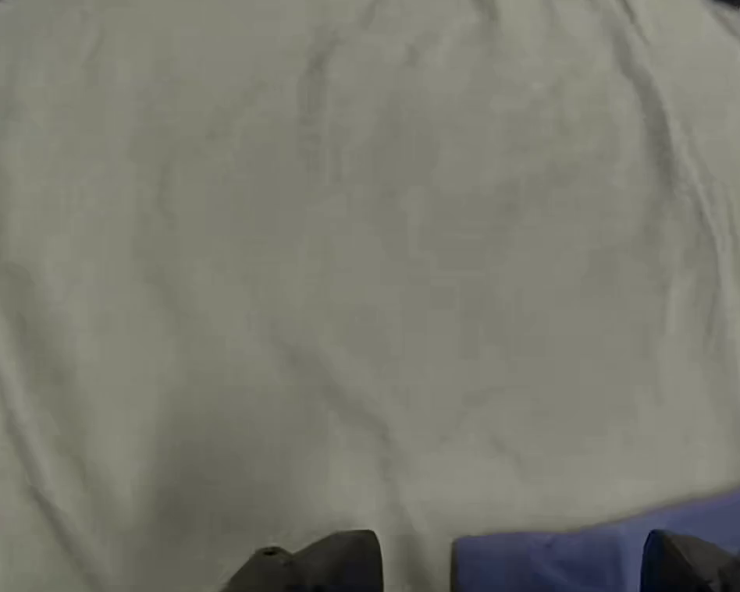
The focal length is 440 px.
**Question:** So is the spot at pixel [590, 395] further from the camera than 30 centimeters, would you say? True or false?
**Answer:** false

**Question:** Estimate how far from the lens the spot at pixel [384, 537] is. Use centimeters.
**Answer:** 11.4

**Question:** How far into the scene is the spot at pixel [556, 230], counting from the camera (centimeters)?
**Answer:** 16.5

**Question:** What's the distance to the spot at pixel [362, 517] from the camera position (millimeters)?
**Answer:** 117

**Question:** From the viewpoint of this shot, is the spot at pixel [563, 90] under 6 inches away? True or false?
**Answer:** false

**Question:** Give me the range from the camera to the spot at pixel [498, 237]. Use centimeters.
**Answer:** 16.3

